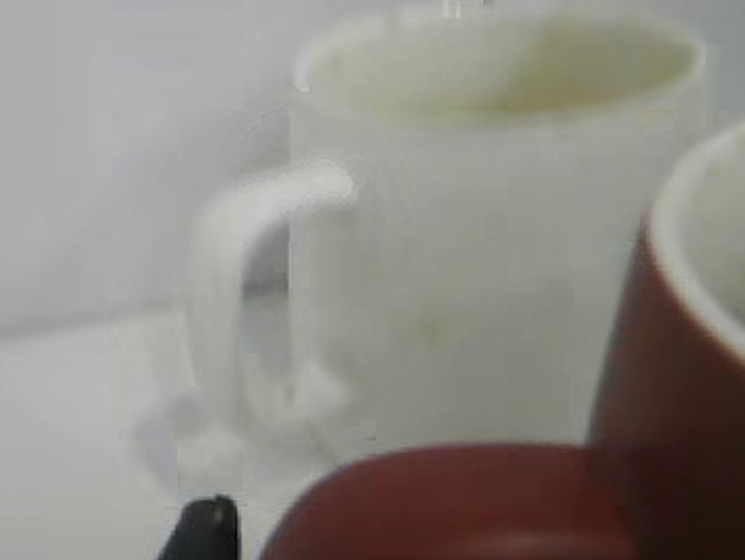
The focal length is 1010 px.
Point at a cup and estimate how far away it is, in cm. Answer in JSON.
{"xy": [483, 149], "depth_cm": 17.3}
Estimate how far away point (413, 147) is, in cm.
17.7
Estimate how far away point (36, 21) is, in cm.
25.4
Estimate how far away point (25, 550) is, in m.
0.212
